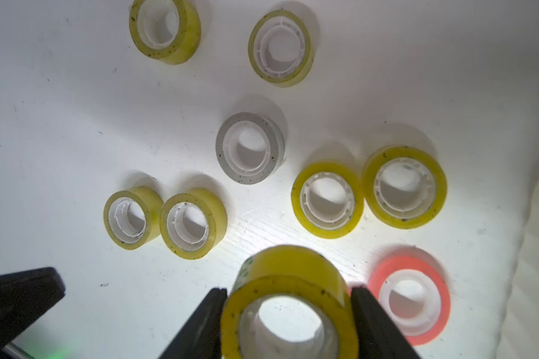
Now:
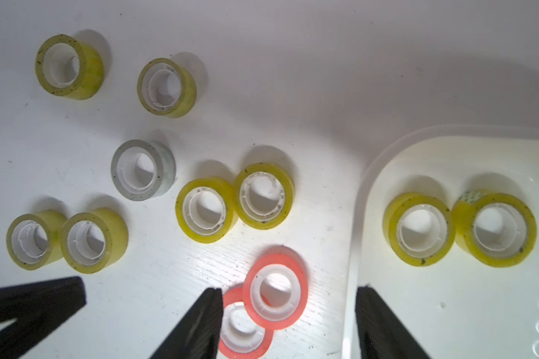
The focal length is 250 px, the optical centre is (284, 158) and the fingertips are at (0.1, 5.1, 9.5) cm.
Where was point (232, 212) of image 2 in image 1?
[363, 205]
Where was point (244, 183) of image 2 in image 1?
[379, 171]
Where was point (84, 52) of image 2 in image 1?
[184, 6]
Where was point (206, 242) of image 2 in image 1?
[326, 237]
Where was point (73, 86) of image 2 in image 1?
[171, 47]
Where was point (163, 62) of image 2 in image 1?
[282, 15]
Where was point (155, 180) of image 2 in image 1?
[267, 161]
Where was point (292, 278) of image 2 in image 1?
[429, 288]
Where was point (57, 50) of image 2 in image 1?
[152, 4]
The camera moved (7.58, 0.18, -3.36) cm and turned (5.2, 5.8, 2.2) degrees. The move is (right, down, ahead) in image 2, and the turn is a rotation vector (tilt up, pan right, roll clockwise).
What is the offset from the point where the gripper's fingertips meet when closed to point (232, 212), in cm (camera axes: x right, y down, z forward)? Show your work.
Match in image 1: (363, 205)
Lens distortion: small
Corrected for the turn = (363, 205) rotated by (-5.2, -5.8, -2.2) degrees = (339, 225)
Parallax in x = 339 - 232 = 107 px
Pixels from centre = 339 - 284 = 55 px
Depth = (focal length · move right - pixels from centre · move ahead) / parallax = (250 · 7.58 - 55 · (-3.36)) / 107 = (1895 - (-184.8)) / 107 = 2079.8 / 107 = 19.4 cm
Right of the camera ≈ -4.0 cm
Down from the camera ≈ 3.9 cm
Offset = (right, down, depth) - fingertips = (-4.0, 3.9, 19.4) - (0.1, 5.1, 9.5) = (-4.1, -1.2, 9.9) cm
Between the fingers? no
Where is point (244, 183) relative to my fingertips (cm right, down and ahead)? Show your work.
Match in image 1: (379, 171)
Lens distortion: small
Corrected for the turn = (379, 171) rotated by (-5.2, -5.8, -2.2) degrees = (352, 190)
Parallax in x = 352 - 244 = 108 px
Pixels from centre = 352 - 284 = 68 px
Depth = (focal length · move right - pixels from centre · move ahead) / parallax = (250 · 7.58 - 68 · (-3.36)) / 108 = (1895 - (-228.48)) / 108 = 2123.48 / 108 = 19.7 cm
Right of the camera = (x - centre x) · depth / focal length = (244 - 284) · 19.7 / 250 = -3.2 cm
Down from the camera = (y - centre y) · depth / focal length = (183 - 158) · 19.7 / 250 = 2.0 cm
Offset = (right, down, depth) - fingertips = (-3.2, 2.0, 19.7) - (0.1, 5.1, 9.5) = (-3.3, -3.1, 10.2) cm
Between the fingers? no
